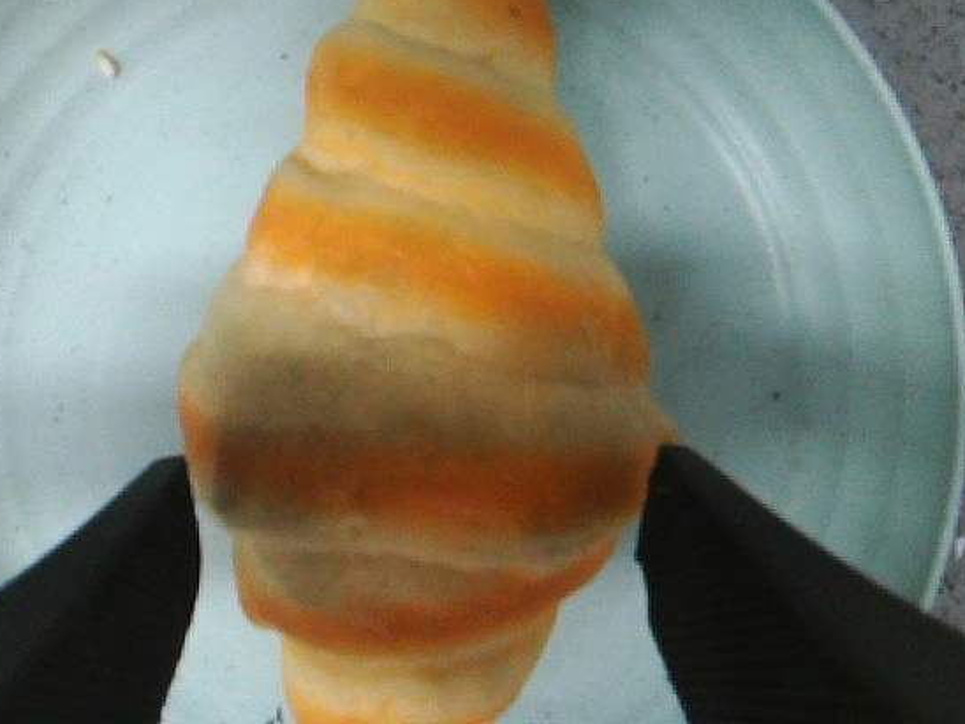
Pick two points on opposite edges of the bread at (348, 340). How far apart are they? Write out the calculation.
Actual span ~ 7.2 cm
Edges: (181, 390), (611, 262)
Apparent span = sqrt((611 - 181)**2 + (390 - 262)**2) = 449 px
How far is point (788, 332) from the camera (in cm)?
18.0
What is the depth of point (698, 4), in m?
0.166
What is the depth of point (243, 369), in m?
0.126
